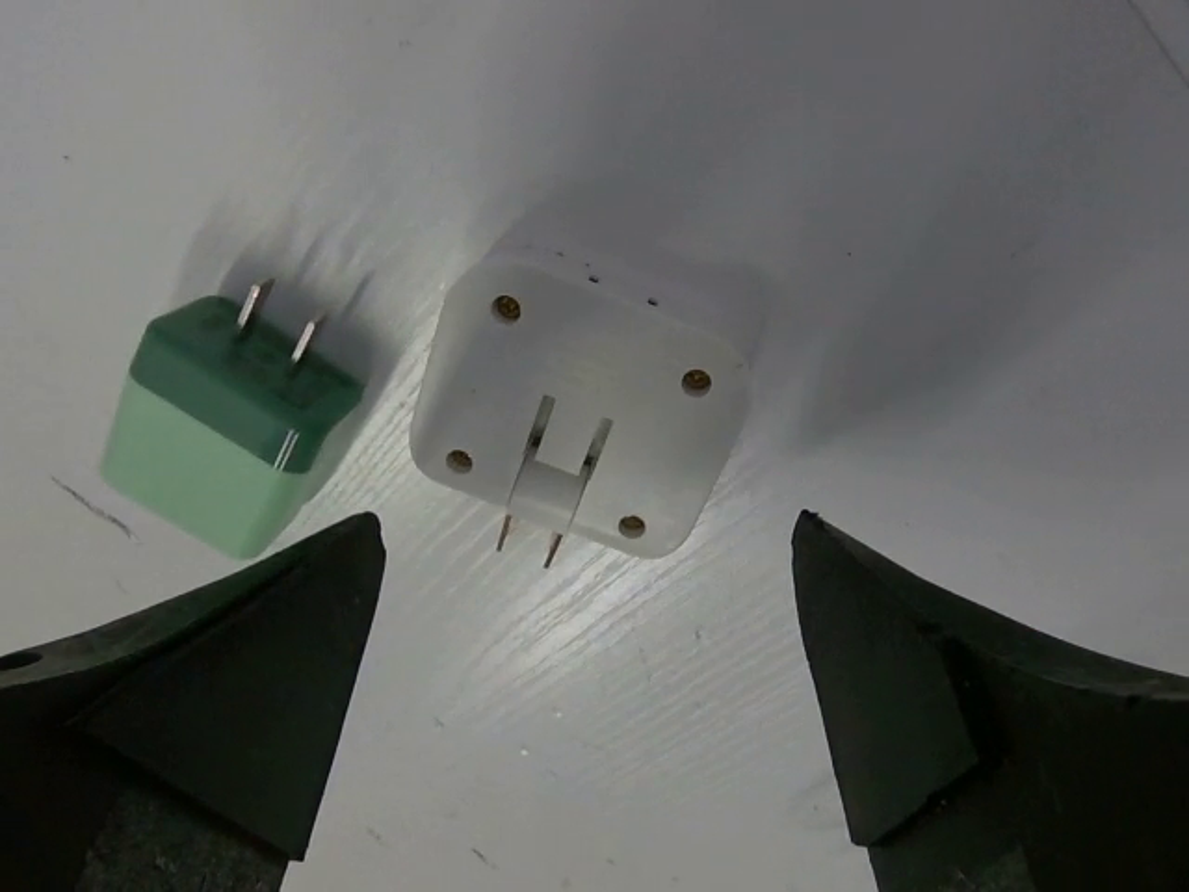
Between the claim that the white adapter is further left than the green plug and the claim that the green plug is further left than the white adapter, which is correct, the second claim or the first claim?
The second claim
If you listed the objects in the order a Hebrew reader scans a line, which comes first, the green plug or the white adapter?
The white adapter
